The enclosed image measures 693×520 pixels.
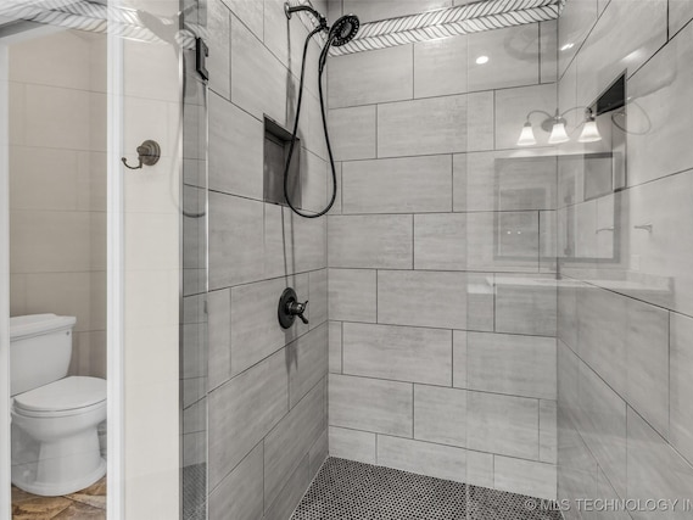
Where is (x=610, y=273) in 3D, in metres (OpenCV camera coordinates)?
(0.75, 0.04, 0.99)

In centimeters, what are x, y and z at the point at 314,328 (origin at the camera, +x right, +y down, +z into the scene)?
(-15, 33, 172)

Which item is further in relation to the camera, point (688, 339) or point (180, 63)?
point (180, 63)

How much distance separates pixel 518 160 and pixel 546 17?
0.53 m

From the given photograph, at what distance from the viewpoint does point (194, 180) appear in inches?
37.2

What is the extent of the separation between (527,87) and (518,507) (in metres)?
1.58

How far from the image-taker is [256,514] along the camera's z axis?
1.23 m

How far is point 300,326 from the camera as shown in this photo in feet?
5.14

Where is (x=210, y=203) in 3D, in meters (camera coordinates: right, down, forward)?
(-0.38, -0.16, 1.00)

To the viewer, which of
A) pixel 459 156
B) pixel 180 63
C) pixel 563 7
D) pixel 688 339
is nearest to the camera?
pixel 688 339

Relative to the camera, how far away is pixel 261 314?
1263 mm

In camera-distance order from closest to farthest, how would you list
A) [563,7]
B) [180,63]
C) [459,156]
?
[180,63] → [563,7] → [459,156]

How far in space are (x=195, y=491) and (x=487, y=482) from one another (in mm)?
1128

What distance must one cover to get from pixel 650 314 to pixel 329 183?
140 centimetres

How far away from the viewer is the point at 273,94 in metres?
1.35

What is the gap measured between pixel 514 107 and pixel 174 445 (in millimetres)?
1490

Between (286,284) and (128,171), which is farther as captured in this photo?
(286,284)

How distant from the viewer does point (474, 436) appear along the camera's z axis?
57.2 inches

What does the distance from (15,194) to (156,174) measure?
29 centimetres

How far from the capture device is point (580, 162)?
1.11 m

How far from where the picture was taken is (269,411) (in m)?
1.32

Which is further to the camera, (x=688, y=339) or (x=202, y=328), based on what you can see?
(x=202, y=328)

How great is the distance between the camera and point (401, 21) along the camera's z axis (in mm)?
1719
